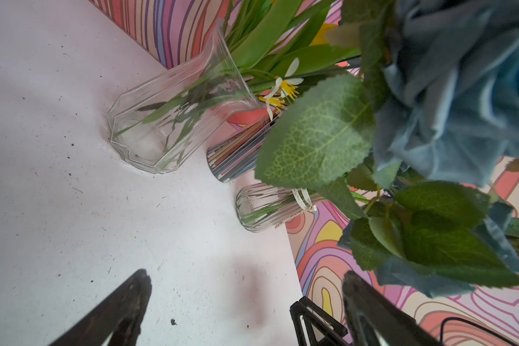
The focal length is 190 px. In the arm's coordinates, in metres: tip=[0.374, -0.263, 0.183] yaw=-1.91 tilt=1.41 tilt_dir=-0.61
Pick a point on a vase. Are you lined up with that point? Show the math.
Vase: pixel (163, 117)
Going straight down, the gripper lands at: (68, 320)
Gap right in the image ≈ -0.036 m (measured in the arm's xy plane; from this camera angle, the point appears right of the landing spot)
Gap up in the image ≈ 0.170 m
Image right, in the arm's axes = (cos(yaw), sin(yaw)) = (cos(-1.91), sin(-1.91)) = (-0.333, -0.943)
Image up, in the arm's axes = (-sin(yaw), cos(yaw)) = (0.943, -0.333)
Move = gap right · image right + gap up · image up = -0.036 · (-0.333, -0.943) + 0.170 · (0.943, -0.333) = (0.172, -0.023) m
Goal = tip + move = (0.374, -0.263) + (0.172, -0.023) = (0.546, -0.286) m
Distance to move = √(0.172² + (-0.023)²) = 0.174 m
Lined up (within 0.02 m)? 0.174 ≥ 0.02, so no
